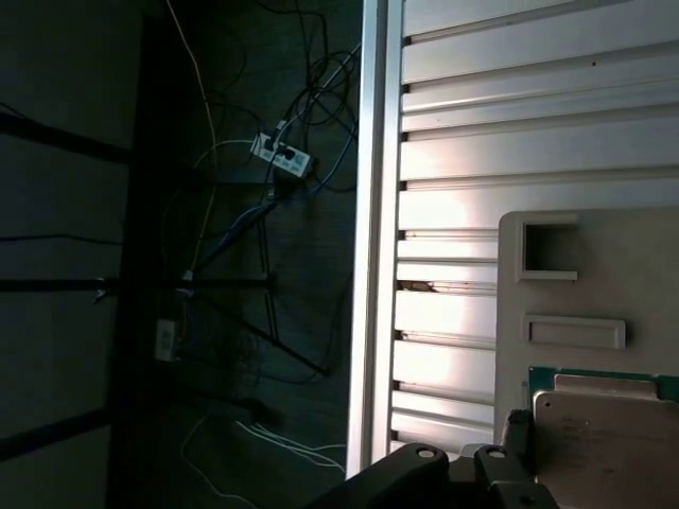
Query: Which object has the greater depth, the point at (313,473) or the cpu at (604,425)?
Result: point at (313,473)
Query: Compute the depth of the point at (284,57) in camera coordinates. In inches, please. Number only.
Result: 50.5
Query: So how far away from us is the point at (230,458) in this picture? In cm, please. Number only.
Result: 132.1
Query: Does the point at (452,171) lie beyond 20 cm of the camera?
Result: Yes.
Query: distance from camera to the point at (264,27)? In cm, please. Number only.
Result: 132.3
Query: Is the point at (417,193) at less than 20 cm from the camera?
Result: No.
